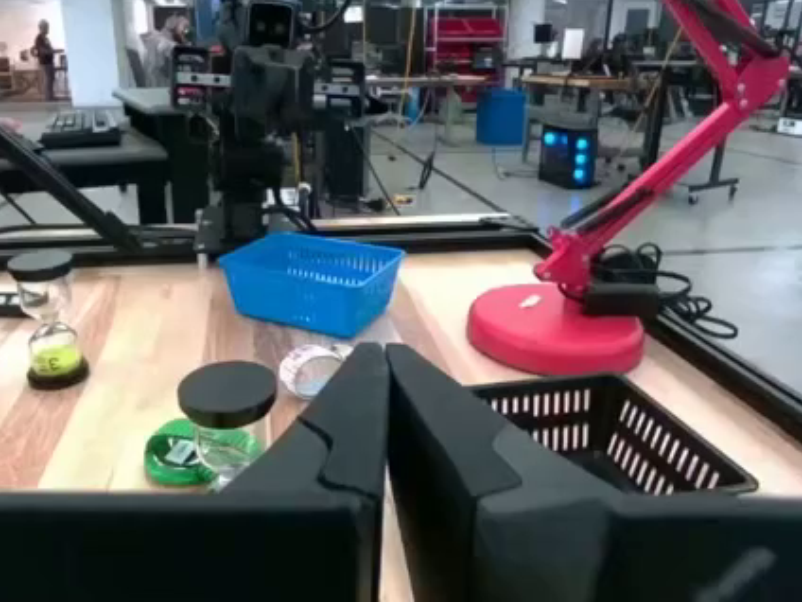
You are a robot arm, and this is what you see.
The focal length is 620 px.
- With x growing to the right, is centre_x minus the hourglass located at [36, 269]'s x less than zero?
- no
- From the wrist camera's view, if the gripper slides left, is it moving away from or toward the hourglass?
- toward
